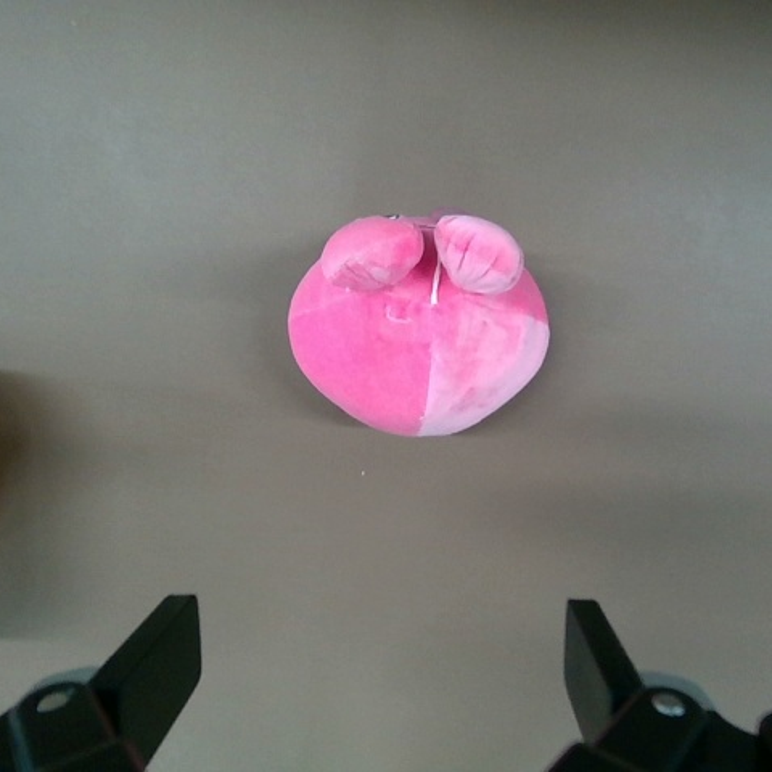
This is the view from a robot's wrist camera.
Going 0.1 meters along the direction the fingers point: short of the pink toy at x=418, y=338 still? yes
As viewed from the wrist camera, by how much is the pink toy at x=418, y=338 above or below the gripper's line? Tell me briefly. Approximately 0.065 meters up.
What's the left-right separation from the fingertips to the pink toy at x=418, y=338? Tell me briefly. Should be 0.006 meters to the right.
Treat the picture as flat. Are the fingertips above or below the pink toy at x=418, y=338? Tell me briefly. The fingertips appear below the pink toy at x=418, y=338 in the picture.
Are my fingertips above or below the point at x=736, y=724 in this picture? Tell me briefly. In the picture, the fingertips are above the point at x=736, y=724.
